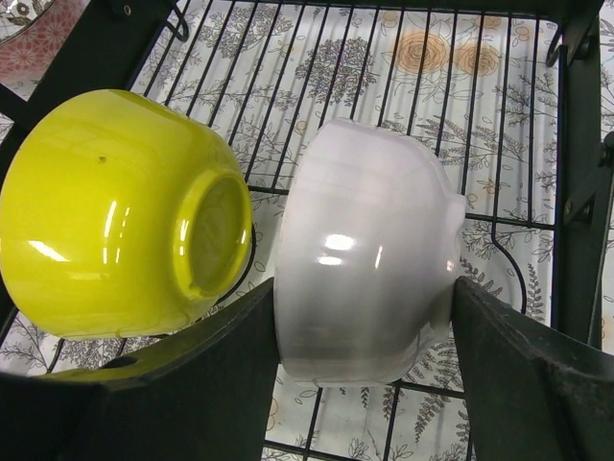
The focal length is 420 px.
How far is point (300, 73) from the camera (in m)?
0.299
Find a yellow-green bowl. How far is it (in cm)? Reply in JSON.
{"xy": [112, 211], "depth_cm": 14.1}
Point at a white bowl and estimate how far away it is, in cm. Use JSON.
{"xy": [366, 250], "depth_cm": 12.3}
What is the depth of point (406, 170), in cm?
13.7
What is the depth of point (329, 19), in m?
0.316
